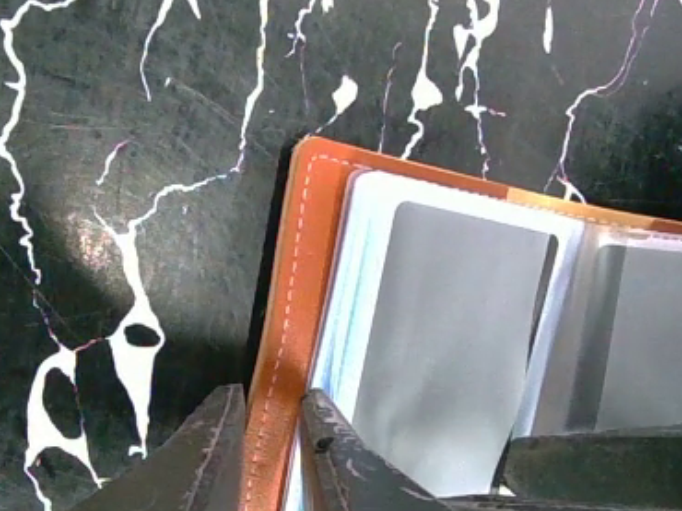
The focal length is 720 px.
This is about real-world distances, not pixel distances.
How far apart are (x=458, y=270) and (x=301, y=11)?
0.066 meters

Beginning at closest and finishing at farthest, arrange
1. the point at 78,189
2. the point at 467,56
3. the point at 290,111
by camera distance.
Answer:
the point at 78,189 < the point at 290,111 < the point at 467,56

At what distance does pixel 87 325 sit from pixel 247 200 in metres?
0.041

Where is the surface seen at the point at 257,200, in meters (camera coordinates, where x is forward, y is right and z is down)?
(0.148, -0.017, -0.011)

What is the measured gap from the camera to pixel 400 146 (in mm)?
165

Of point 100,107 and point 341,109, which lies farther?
point 341,109

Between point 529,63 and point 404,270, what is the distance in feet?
0.203

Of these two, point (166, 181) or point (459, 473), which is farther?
point (459, 473)

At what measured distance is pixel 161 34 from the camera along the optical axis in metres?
0.134

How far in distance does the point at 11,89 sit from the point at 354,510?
0.301 feet

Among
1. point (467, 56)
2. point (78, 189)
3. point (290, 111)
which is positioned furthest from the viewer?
point (467, 56)

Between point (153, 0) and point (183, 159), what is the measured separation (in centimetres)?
2.9

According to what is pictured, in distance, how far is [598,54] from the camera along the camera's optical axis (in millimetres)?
193

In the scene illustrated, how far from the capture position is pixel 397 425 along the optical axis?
6.55 inches

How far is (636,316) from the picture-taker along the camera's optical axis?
0.184m

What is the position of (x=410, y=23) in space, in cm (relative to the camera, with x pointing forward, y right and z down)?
(16.2, 1.5, -5.0)

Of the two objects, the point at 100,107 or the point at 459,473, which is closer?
the point at 100,107

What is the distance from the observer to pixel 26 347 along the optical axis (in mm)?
127

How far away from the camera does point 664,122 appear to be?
209 mm

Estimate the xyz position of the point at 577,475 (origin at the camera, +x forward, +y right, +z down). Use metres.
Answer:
(0.171, 0.056, 0.052)

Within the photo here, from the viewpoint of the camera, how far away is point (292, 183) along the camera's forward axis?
0.149m

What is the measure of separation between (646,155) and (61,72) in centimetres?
15.5

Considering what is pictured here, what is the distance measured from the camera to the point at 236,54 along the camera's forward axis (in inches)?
5.61
